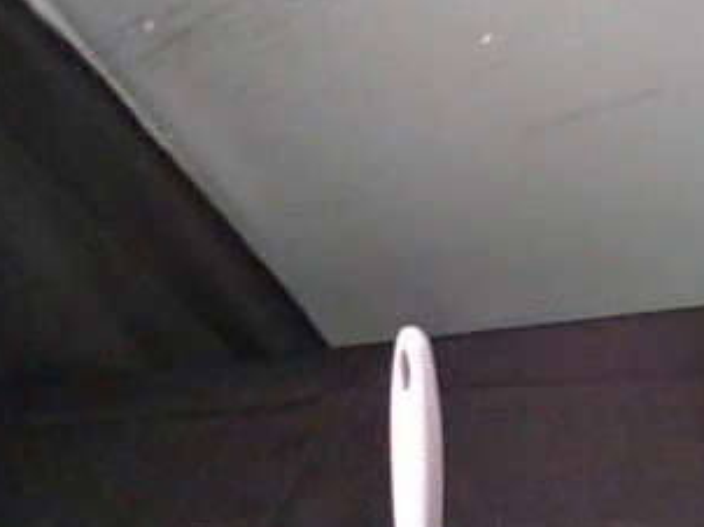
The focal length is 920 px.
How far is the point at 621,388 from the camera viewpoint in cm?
41.6

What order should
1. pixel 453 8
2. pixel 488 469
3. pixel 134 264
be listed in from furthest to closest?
pixel 134 264 > pixel 453 8 > pixel 488 469

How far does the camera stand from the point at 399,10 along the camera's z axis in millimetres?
751

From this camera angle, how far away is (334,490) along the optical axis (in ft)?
1.60

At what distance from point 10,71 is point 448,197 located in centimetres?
45.3

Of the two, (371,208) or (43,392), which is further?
(371,208)

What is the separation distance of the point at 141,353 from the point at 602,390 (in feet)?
2.35

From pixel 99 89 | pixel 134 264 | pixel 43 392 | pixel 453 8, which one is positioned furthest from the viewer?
pixel 134 264

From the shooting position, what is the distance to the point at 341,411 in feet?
1.74

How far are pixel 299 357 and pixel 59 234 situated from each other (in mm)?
483

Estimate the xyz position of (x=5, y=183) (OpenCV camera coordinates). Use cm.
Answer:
(-35.6, -8.3, 94.2)

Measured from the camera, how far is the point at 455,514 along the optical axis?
0.43 metres

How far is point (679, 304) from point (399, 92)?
1.068 ft

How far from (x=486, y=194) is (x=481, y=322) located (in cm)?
18.6

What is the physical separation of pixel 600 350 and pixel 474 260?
490 mm

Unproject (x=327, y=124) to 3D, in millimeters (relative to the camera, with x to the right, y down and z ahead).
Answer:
(-23, -134, 879)

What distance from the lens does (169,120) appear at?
97.4 cm

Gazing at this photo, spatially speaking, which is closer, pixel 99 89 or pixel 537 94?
pixel 537 94

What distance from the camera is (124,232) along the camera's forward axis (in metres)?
1.00

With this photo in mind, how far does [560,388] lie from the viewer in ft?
1.43

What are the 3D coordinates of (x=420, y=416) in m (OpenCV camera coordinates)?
(0.017, 0.036, 0.222)

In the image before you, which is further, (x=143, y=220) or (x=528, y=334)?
(x=143, y=220)

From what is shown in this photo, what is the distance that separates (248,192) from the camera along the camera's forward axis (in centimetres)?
100.3
